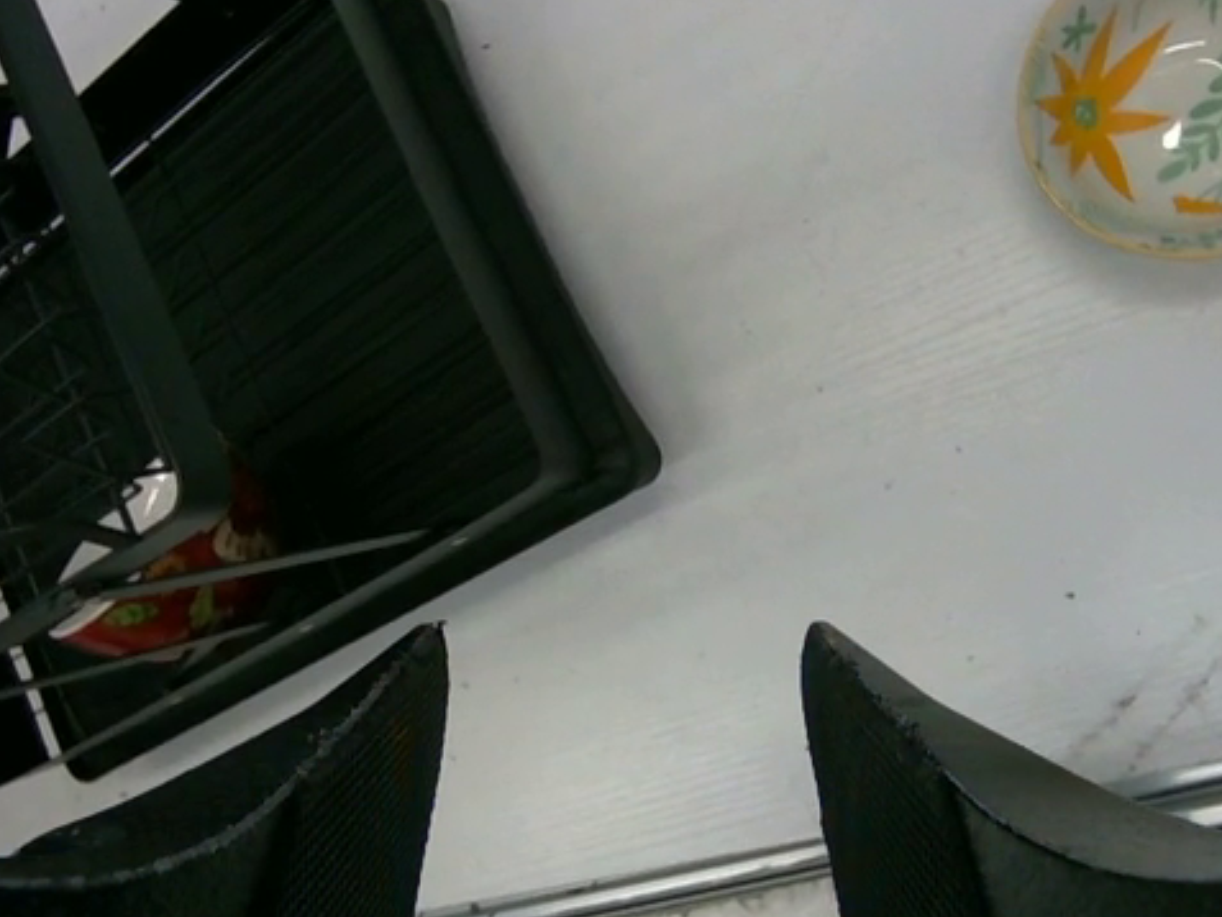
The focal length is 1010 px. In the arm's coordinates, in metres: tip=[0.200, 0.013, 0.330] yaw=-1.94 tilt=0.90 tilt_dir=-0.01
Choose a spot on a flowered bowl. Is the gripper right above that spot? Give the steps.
Flowered bowl: at (1215, 80)
Where the gripper would land: (927, 504)
Gap right in the image ≈ 0.107 m
Gap up in the image ≈ 0.167 m
Image right, in the arm's axes = (cos(yaw), sin(yaw)) = (cos(-1.94), sin(-1.94)) = (-0.361, -0.933)
Image up, in the arm's axes = (-sin(yaw), cos(yaw)) = (0.933, -0.361)
Move = gap right × image right + gap up × image up = 0.107 × (-0.361, -0.933) + 0.167 × (0.933, -0.361) = (0.117, -0.160) m
Goal = tip + move = (0.200, 0.013) + (0.117, -0.160) = (0.317, -0.147) m
Distance to move = √(0.117² + (-0.160)²) = 0.198 m
Lined up (within 0.02 m)? 0.198 ≥ 0.02, so no
